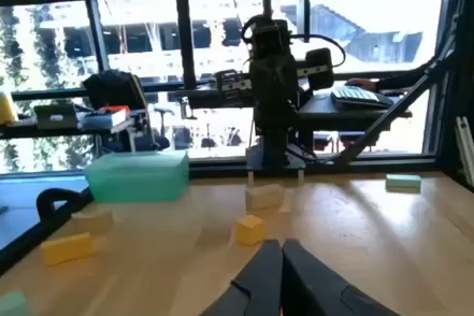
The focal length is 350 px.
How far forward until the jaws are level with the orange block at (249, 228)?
34.1 cm
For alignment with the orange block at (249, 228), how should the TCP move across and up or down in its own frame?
left: 0.8 cm, down: 14.9 cm
